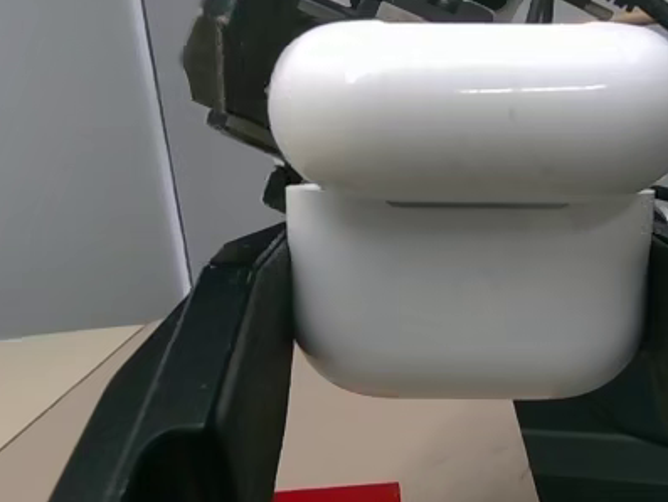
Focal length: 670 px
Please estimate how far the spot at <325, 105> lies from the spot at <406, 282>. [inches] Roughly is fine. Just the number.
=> 1
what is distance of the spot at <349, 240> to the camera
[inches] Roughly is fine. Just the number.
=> 3
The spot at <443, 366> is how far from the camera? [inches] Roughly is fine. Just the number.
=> 3
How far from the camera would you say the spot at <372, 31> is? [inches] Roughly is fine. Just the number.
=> 3
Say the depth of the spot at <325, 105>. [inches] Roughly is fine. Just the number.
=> 3
